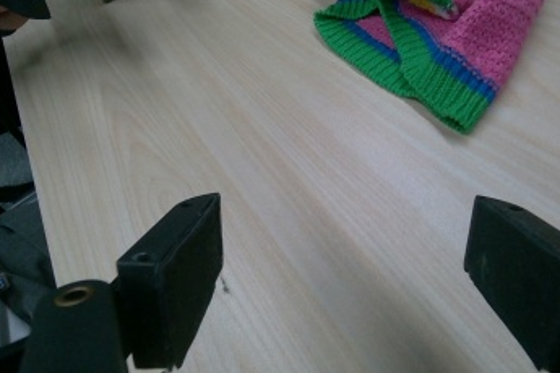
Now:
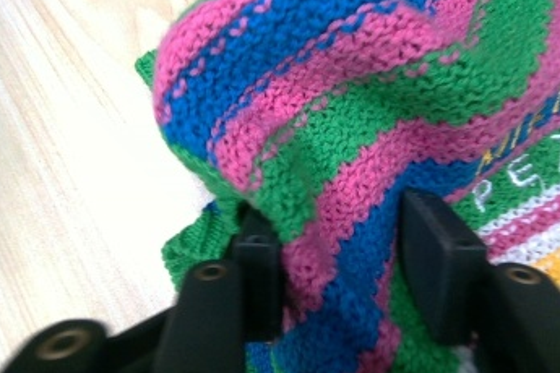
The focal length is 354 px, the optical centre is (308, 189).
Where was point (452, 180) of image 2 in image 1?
out of view
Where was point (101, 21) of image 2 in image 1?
out of view
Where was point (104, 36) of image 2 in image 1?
out of view
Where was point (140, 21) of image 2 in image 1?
out of view
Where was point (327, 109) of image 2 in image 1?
out of view
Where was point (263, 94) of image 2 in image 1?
out of view
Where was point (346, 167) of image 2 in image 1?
out of view
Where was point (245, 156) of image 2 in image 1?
out of view
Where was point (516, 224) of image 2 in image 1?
out of view
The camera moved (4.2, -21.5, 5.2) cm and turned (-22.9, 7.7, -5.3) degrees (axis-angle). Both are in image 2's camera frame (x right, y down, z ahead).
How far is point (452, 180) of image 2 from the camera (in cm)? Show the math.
In image 1: out of view, so can't triangulate
Depth ≈ 9.2 cm
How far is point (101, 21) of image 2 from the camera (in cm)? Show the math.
In image 1: out of view, so can't triangulate
Depth ≈ 13.8 cm
